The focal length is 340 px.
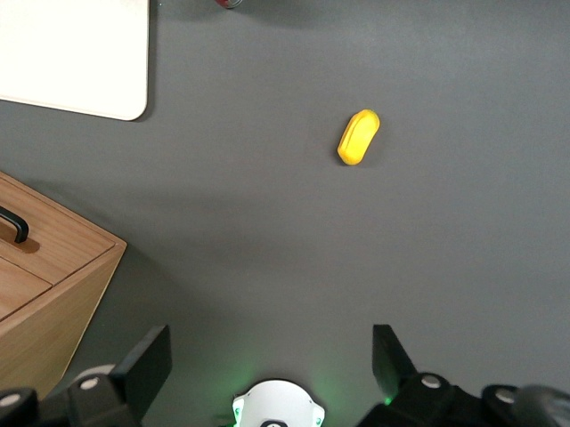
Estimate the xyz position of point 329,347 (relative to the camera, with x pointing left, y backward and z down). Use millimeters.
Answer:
(-75, -647, 253)

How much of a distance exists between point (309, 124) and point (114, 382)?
467 mm

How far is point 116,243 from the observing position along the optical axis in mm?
586

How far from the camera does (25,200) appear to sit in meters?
0.548

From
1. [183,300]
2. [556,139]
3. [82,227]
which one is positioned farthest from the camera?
[183,300]

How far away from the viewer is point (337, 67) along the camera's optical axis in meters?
0.495

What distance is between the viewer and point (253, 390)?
2.247 feet

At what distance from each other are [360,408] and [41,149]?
758 mm

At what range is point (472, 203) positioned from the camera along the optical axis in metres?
0.544

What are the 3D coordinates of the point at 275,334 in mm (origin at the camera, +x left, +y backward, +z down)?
(25, -645, 226)

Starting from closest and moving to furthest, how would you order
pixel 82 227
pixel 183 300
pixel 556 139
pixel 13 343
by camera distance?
1. pixel 13 343
2. pixel 556 139
3. pixel 82 227
4. pixel 183 300

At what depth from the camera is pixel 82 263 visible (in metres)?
0.505

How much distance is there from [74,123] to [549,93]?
72.0 cm

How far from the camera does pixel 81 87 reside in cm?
52.4

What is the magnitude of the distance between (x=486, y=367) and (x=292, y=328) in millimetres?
374

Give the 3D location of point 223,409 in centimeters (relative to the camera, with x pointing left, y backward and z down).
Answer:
(13.8, -71.1, 40.9)

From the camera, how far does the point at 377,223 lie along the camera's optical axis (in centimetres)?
56.5

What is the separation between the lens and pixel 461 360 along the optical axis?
0.638 metres

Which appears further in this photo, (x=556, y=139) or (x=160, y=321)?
(x=160, y=321)

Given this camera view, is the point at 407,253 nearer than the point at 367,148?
No

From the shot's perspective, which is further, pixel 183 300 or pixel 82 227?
pixel 183 300

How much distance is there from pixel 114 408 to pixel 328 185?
48.9 cm

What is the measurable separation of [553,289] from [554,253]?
0.070 m
